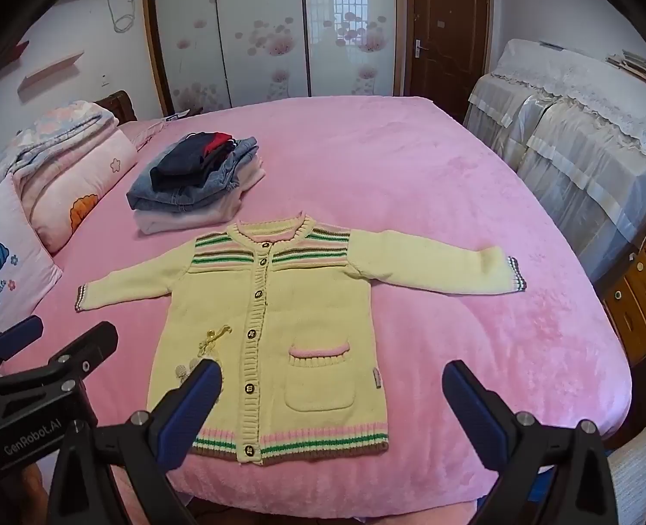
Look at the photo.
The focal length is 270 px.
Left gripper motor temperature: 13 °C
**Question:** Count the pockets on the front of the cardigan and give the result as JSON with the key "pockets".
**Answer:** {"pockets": 1}

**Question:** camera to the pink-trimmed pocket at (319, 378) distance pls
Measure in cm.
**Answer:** 28.3

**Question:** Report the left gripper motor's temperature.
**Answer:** The left gripper motor's temperature is 13 °C.

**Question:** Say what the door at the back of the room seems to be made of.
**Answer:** The door seems to be made of dark brown wood.

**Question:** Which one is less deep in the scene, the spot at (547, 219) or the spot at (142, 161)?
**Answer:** spot at (547, 219)

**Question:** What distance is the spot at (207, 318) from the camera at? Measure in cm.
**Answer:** 35.3

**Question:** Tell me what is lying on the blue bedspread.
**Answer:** The bedspread is pink, not blue.

